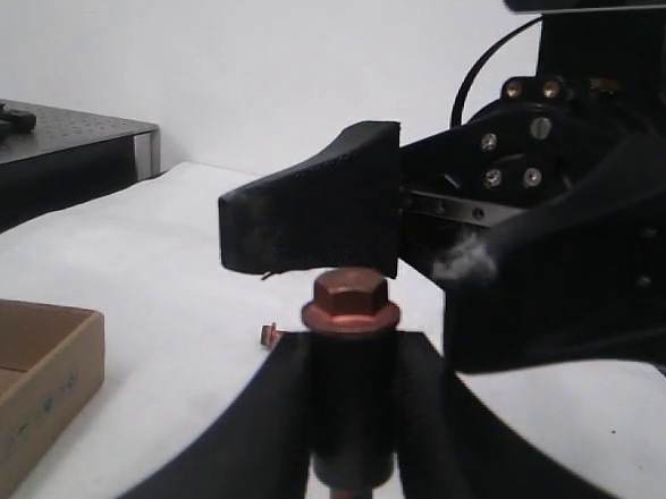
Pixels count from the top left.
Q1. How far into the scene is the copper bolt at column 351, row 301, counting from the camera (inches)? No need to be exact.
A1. Around 4 in

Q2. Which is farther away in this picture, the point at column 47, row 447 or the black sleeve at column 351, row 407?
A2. The point at column 47, row 447

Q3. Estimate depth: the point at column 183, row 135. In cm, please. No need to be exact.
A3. Around 88 cm

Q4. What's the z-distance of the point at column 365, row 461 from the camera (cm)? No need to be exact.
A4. Around 11 cm

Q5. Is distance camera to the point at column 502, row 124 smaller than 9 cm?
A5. No

